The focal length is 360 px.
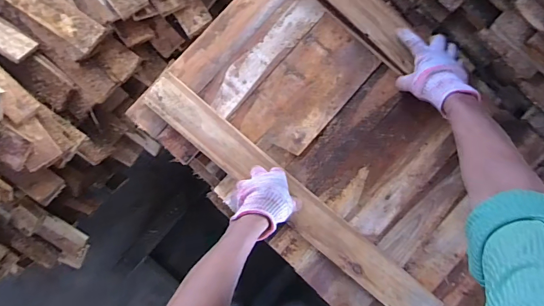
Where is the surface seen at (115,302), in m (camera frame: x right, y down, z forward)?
(-0.591, 0.568, 1.361)

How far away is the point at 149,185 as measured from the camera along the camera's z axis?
130.0cm

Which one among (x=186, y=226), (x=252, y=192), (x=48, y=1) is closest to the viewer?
(x=252, y=192)

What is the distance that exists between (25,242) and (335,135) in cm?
89.1

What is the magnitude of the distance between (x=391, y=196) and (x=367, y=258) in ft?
0.401

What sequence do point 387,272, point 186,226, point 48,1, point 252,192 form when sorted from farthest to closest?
point 186,226
point 48,1
point 387,272
point 252,192

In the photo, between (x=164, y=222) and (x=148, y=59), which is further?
(x=164, y=222)

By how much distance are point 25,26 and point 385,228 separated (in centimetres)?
93.2

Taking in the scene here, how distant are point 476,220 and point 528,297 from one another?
0.110m

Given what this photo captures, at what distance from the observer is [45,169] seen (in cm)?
87.9

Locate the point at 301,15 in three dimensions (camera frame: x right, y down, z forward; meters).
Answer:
(0.056, -0.256, 0.683)

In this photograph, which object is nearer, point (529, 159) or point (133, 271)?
point (529, 159)

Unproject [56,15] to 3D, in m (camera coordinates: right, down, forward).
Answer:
(-0.482, -0.306, 0.835)

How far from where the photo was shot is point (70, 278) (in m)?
1.367

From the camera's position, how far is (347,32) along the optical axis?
684 millimetres

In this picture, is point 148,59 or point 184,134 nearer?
point 184,134

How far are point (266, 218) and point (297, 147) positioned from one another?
19.7 cm

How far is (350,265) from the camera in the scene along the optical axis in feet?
2.083

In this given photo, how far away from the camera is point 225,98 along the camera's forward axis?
66.6 centimetres

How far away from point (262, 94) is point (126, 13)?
405 millimetres

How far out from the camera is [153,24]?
917 millimetres

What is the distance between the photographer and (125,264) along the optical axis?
133.7 cm

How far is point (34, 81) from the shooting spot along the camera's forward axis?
0.874m
